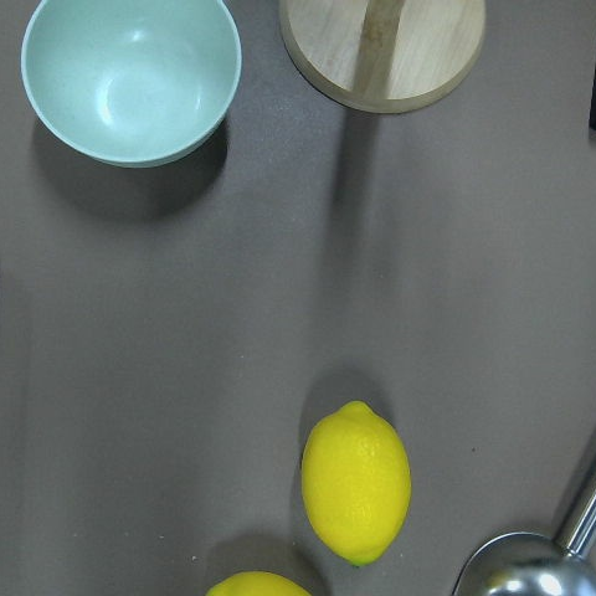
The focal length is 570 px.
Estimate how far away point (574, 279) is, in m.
0.398
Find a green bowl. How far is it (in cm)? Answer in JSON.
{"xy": [130, 80], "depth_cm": 40.2}
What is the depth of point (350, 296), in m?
0.392
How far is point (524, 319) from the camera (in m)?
0.394
